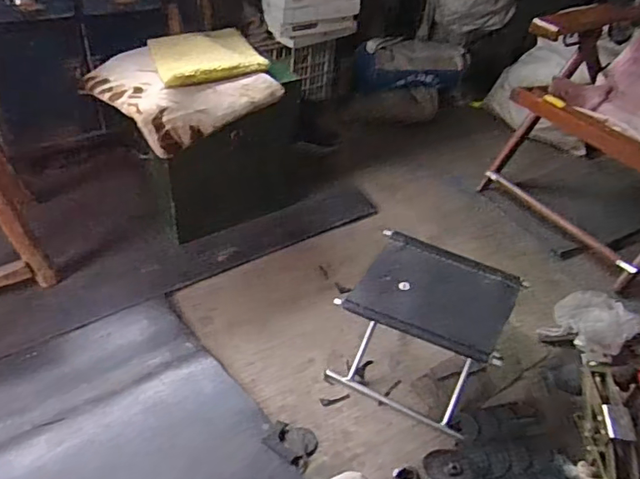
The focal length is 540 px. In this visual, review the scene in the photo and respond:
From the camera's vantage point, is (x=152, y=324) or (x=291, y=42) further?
(x=291, y=42)

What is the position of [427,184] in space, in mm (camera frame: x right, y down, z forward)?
(305, -157, 1525)

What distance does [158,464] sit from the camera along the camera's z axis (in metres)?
0.857

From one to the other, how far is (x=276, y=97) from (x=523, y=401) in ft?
2.491

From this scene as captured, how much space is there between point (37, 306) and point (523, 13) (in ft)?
4.969

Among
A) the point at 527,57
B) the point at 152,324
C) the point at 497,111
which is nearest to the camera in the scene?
the point at 152,324

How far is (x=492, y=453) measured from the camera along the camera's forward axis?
34.35 inches

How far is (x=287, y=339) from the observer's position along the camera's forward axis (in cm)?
108.9

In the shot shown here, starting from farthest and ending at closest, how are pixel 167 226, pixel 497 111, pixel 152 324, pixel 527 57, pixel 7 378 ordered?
pixel 497 111 > pixel 527 57 > pixel 167 226 > pixel 152 324 > pixel 7 378

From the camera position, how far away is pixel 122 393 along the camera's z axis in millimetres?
959

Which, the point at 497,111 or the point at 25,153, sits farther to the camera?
the point at 497,111

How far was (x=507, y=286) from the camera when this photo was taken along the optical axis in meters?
0.948

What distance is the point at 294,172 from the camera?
4.157 feet

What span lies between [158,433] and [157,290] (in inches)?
14.70

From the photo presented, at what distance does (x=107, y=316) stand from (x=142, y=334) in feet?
0.308

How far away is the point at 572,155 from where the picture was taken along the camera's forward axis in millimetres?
1444

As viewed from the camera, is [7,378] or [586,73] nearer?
[7,378]

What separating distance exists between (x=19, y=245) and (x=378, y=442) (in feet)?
2.592

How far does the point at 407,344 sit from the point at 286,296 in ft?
0.936

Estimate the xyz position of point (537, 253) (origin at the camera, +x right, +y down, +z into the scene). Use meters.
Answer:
(0.520, 0.034, 1.284)

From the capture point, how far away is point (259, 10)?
145.6 centimetres

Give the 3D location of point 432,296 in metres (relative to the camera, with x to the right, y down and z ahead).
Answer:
(0.205, 0.103, 0.971)

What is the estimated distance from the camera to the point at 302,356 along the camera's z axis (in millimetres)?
1062
